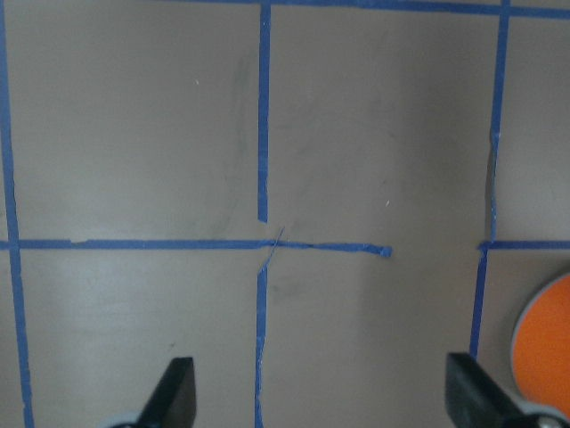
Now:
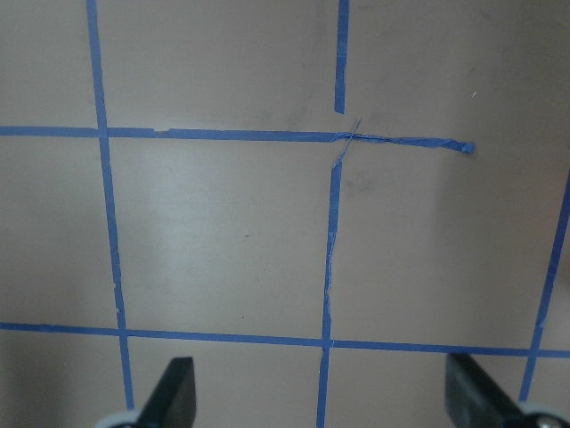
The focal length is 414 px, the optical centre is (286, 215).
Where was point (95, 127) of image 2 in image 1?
[6, 239]
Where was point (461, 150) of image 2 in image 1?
[380, 253]
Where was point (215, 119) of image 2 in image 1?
[137, 229]
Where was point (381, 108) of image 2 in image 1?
[303, 216]
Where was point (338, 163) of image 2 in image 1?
[264, 269]
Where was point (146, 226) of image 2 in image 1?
[61, 340]
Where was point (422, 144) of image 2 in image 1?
[343, 249]
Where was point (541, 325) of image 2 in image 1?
hidden
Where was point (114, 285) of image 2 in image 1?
[23, 406]
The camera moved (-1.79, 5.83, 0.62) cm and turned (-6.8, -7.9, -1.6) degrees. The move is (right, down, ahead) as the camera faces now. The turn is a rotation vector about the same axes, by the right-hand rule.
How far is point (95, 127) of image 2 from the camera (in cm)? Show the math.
In image 1: (6, 239)
Lens distortion: small
With the camera's turn undone = (6, 239) rotated by (6.8, 7.9, 1.6) degrees = (82, 183)
Disparity in y = 183 − 127 = 56 px
Pixels from centre = 183 − 215 = -32 px
Depth = (focal length × move down − pixels from centre × move ahead) ÷ disparity = (414 × 5.83 − (-32) × 0.62) ÷ 56 = (2413.62 − (-19.84)) ÷ 56 = 2433.46 ÷ 56 = 43.5 cm
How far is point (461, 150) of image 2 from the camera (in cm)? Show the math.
In image 1: (380, 253)
Lens distortion: small
With the camera's turn undone = (380, 253) rotated by (6.8, 7.9, 1.6) degrees = (441, 208)
Disparity in y = 208 − 150 = 58 px
Pixels from centre = 208 − 215 = -7 px
Depth = (focal length × move down − pixels from centre × move ahead) ÷ disparity = (414 × 5.83 − (-7) × 0.62) ÷ 58 = (2413.62 − (-4.34)) ÷ 58 = 2417.96 ÷ 58 = 41.7 cm
